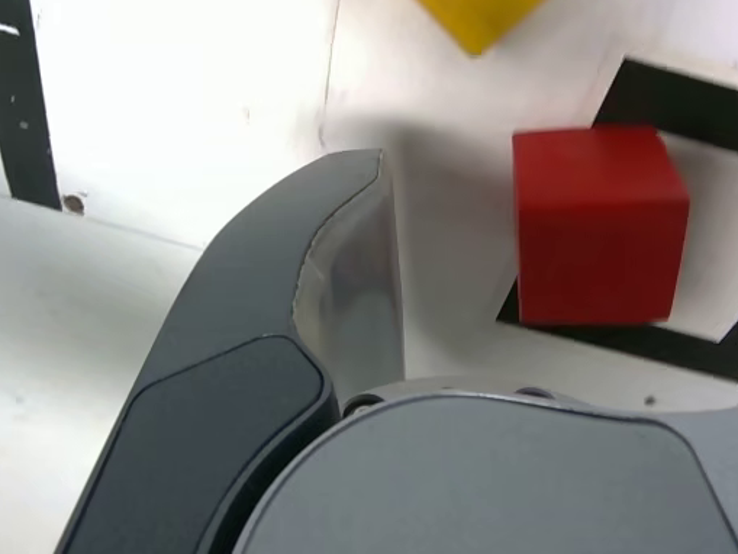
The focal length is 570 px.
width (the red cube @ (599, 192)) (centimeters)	4.0
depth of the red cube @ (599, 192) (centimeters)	13.8
